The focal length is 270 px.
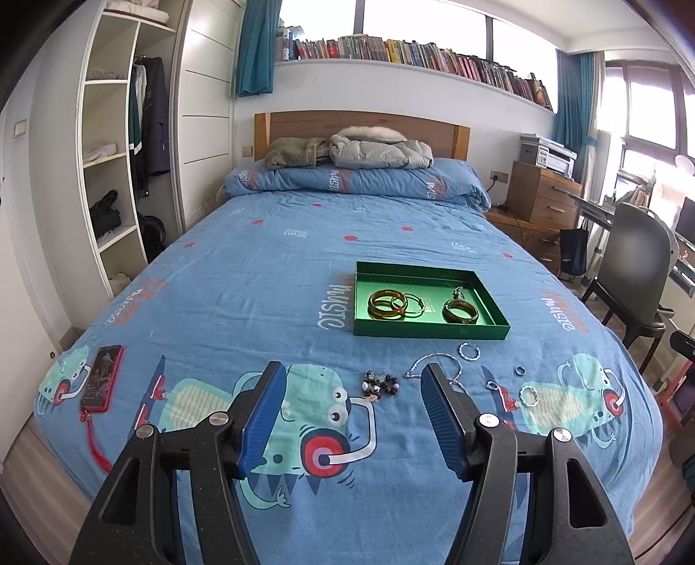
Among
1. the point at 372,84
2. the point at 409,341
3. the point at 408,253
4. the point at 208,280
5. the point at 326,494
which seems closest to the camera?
the point at 326,494

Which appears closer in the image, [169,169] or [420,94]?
[169,169]

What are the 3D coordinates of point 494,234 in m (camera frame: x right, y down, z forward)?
(0.619, -0.268, 1.037)

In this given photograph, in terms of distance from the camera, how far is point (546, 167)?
56.01 inches

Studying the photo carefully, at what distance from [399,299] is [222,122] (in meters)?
1.852

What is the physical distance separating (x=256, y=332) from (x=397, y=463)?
313 millimetres

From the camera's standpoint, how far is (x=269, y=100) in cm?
150.1

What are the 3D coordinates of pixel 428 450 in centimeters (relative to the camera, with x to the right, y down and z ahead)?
(9.5, 19.5, 29.0)

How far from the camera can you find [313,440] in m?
0.301

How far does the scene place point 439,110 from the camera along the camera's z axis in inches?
60.19

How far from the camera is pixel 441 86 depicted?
1425 mm

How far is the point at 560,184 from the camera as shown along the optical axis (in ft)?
4.551

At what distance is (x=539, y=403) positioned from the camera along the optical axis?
336 mm

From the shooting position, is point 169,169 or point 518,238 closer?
point 169,169

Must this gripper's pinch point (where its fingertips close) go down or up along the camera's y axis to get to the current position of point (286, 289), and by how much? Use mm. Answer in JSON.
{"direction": "up", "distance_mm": 48}

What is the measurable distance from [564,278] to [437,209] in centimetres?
149.6

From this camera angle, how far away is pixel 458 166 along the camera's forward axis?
57.76 inches

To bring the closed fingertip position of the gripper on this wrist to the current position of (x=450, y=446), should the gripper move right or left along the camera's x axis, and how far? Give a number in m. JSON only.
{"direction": "right", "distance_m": 0.033}

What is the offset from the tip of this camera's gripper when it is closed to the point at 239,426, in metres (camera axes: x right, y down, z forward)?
(-0.036, 0.006, -0.059)

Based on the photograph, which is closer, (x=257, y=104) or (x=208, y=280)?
(x=208, y=280)

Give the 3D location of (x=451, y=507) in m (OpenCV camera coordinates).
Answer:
(0.114, 0.245, 0.222)

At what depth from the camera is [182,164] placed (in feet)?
3.764

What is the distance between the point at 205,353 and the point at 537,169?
2.105 metres

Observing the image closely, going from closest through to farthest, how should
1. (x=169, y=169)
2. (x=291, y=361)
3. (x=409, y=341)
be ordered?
(x=291, y=361)
(x=409, y=341)
(x=169, y=169)

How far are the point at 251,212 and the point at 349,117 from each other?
3.609 feet

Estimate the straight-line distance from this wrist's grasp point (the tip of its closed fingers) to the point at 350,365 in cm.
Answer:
28.1

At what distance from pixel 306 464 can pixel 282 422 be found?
70 millimetres
